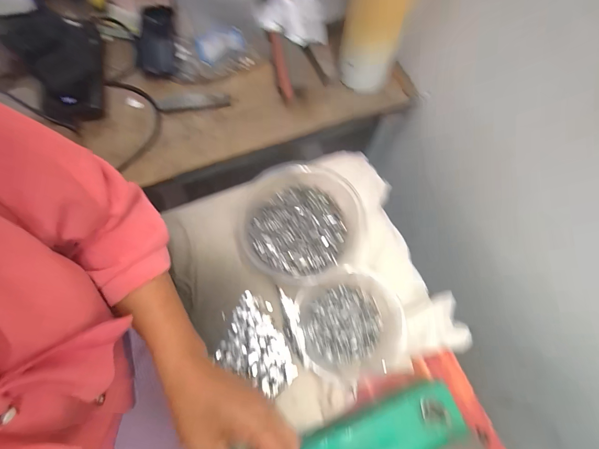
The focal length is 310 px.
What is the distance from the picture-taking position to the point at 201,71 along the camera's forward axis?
1.427 feet

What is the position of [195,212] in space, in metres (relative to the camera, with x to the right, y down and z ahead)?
(-0.140, -0.016, 0.412)

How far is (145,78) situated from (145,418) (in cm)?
42.9

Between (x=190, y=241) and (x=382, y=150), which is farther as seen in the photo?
(x=382, y=150)

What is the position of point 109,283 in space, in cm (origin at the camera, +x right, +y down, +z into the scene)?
(-17.6, 5.5, 28.5)

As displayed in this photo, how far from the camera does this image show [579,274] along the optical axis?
42.9cm

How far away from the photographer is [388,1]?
349mm

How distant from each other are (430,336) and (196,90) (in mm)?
451

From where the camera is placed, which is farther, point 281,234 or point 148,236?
point 281,234

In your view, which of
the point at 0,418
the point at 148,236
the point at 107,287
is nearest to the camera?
the point at 0,418

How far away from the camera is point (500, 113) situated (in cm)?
42.8

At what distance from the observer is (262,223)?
364 millimetres

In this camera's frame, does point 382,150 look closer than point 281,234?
No

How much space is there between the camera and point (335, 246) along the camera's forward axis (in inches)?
14.46

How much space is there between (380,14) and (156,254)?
0.38 meters

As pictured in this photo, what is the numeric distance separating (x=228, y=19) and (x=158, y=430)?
1.740 ft

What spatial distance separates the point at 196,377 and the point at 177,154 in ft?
0.94

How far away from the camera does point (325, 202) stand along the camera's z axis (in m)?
0.39

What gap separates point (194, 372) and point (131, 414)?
5.88 inches

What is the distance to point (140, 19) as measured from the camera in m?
0.44

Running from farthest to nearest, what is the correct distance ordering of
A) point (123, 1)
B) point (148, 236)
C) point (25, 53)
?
point (123, 1)
point (25, 53)
point (148, 236)

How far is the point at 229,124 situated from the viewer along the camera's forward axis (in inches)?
17.08

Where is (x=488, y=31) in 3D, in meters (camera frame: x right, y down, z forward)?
(0.225, -0.229, 0.365)
